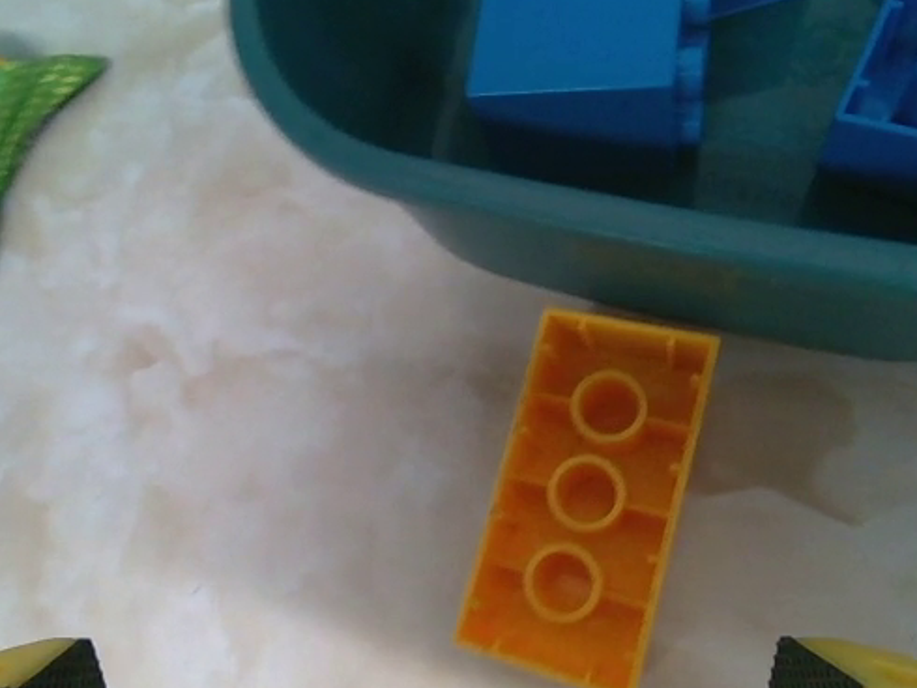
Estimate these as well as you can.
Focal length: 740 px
Carrying the dark teal tray at (352, 30) to the orange lego at (560, 604) means a horizontal move to the right in the frame.
The orange lego at (560, 604) is the target; the vertical direction the dark teal tray at (352, 30) needs to travel in the image is down.
